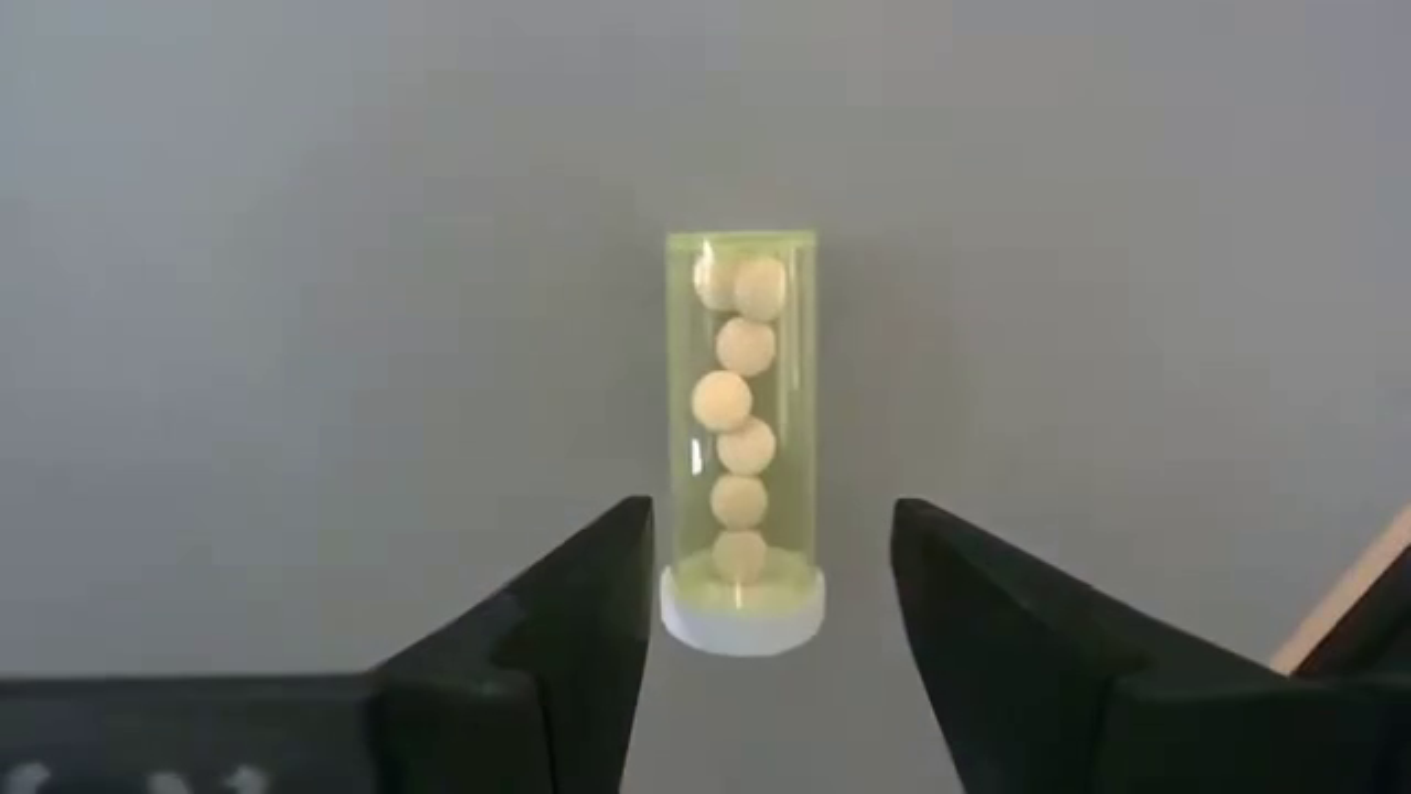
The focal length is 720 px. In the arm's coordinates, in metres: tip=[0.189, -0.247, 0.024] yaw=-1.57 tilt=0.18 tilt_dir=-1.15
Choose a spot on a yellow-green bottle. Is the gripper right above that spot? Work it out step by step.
Yellow-green bottle: at (748, 444)
Going straight down, the gripper lands at: (765, 506)
Gap right in the picture ≈ -0.003 m
Gap up in the picture ≈ 0.011 m
Picture right, in the arm's axes = (cos(yaw), sin(yaw)) = (cos(-1.57), sin(-1.57)) = (0.001, -1.000)
Picture up, in the arm's axes = (-sin(yaw), cos(yaw)) = (1.000, 0.001)
Move = gap right × picture right + gap up × picture up = -0.003 × (0.001, -1.000) + 0.011 × (1.000, 0.001) = (0.011, 0.003) m
New position = tip + move = (0.189, -0.247) + (0.011, 0.003) = (0.200, -0.244) m
Length of the move = √(0.011² + 0.003²) = 0.011 m
Lined up (within 0.02 m)? 0.011 < 0.02, so yes
